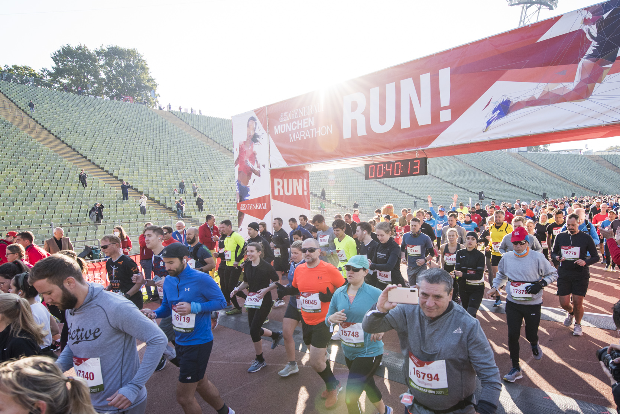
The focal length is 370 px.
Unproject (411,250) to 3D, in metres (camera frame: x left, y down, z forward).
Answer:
(-2.12, 0.92, 7.57)

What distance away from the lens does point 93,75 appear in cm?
6461

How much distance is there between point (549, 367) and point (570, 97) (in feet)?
15.2

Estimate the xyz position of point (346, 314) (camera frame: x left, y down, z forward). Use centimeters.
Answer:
(-40, 115, 385)

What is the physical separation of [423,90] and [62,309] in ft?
26.9

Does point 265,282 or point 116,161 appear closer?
point 265,282

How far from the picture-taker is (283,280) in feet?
25.7

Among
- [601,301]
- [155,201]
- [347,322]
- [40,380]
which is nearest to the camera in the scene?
[40,380]

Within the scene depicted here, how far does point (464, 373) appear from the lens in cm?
241

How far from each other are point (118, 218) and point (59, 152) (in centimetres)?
1217

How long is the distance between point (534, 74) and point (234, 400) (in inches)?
298

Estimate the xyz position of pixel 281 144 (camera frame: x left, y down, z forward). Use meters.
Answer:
(0.87, -1.97, 12.25)

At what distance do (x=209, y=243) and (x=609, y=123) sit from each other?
31.0 feet

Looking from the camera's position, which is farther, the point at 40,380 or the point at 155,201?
the point at 155,201

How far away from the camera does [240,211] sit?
13.9 meters

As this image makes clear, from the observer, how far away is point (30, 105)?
35129 mm

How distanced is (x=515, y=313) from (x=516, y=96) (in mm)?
4474

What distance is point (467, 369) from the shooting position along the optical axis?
95.5 inches

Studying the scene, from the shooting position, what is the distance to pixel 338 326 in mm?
4132

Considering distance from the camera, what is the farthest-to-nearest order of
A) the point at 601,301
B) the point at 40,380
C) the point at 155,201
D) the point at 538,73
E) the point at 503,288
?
the point at 155,201 → the point at 503,288 → the point at 601,301 → the point at 538,73 → the point at 40,380

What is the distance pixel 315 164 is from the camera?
451 inches

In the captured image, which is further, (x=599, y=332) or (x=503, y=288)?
(x=503, y=288)

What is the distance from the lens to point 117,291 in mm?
7373
